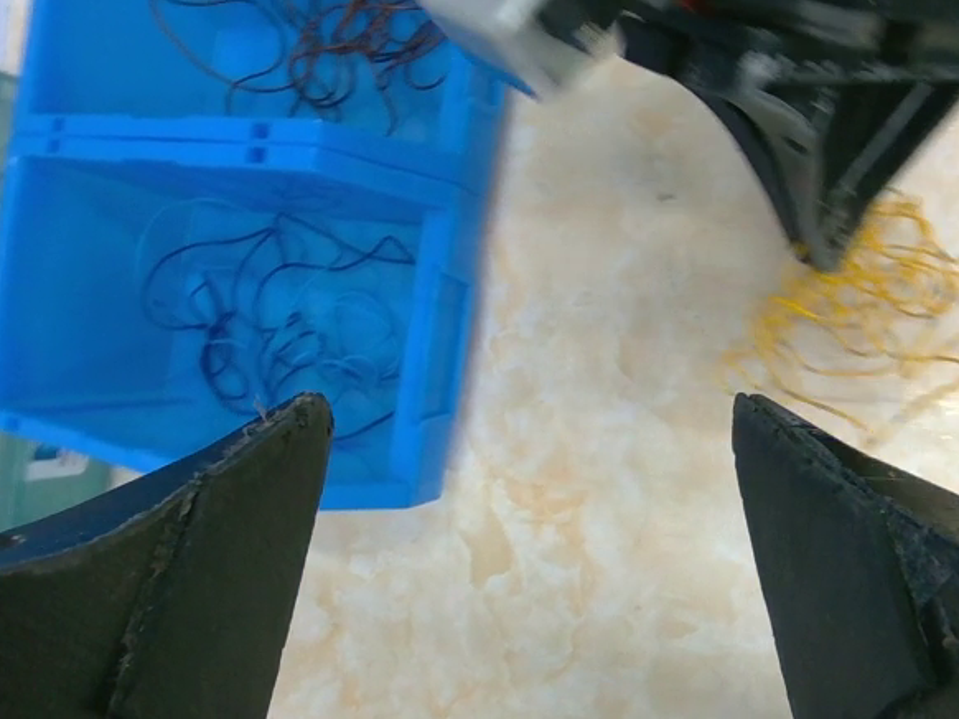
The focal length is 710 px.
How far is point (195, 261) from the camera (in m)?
0.453
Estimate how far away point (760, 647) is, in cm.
31.7
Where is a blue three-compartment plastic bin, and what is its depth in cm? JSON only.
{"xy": [257, 121], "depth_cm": 30.2}
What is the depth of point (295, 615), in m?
0.415
